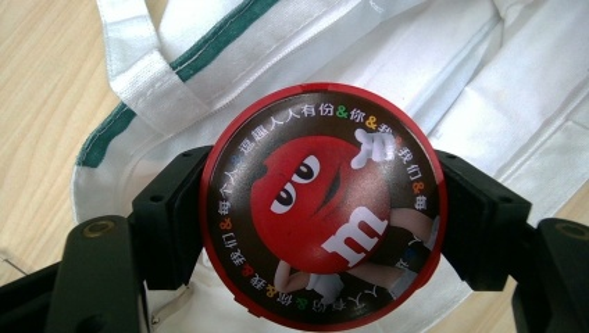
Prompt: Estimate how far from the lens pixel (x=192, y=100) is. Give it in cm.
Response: In this image, the depth of pixel (x=192, y=100) is roughly 13.4 cm.

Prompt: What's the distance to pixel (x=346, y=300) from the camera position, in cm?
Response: Looking through the camera, pixel (x=346, y=300) is about 8.2 cm away.

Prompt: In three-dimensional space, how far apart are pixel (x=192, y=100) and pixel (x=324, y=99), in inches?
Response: The distance separating pixel (x=192, y=100) and pixel (x=324, y=99) is roughly 3.1 in.

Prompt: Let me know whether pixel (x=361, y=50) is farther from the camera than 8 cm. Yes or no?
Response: yes

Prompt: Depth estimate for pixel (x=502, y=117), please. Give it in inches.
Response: Along the camera's viewing axis, pixel (x=502, y=117) is 7.3 in out.

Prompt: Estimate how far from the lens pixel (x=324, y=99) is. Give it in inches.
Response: Seen from the camera, pixel (x=324, y=99) lies at a depth of 3.0 in.

